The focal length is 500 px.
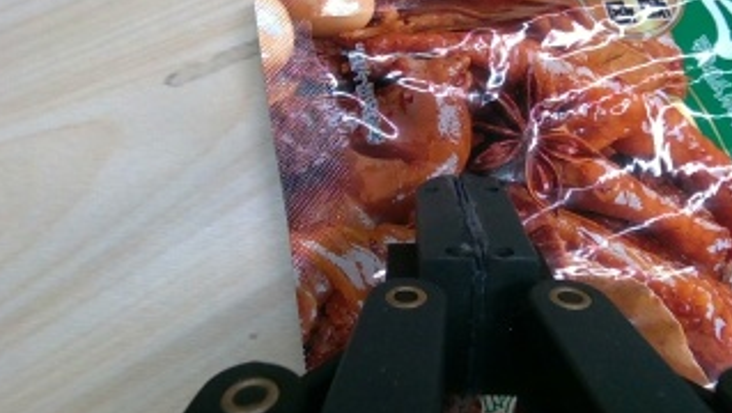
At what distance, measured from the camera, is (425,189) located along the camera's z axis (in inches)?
3.81

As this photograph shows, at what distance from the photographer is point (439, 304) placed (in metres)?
0.07

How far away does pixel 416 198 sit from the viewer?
93mm

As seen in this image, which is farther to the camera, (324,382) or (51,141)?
(51,141)

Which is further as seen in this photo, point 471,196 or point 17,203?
point 17,203

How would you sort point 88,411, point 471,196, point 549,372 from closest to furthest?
1. point 549,372
2. point 471,196
3. point 88,411

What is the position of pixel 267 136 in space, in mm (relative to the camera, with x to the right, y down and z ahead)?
(-25, -18, 129)

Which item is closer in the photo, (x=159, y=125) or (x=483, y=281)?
(x=483, y=281)

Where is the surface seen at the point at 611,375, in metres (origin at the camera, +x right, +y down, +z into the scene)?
(0.028, 0.019, 0.054)

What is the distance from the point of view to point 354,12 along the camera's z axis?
0.12 metres

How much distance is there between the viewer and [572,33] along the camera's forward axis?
11.9cm

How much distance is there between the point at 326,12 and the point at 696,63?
0.09 m

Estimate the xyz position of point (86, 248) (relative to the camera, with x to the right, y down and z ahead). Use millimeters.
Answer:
(-66, 10, 125)

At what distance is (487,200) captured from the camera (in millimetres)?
88

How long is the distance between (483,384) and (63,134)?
120 mm

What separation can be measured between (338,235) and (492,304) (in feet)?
0.14

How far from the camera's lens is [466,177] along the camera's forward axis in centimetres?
10.5

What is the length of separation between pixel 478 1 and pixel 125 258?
0.11 metres

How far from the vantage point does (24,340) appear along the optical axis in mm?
120

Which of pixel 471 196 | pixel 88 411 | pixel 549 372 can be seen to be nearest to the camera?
pixel 549 372

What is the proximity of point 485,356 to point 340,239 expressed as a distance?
0.04m

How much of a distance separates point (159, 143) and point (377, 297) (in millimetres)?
84

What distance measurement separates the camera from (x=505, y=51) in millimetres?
116
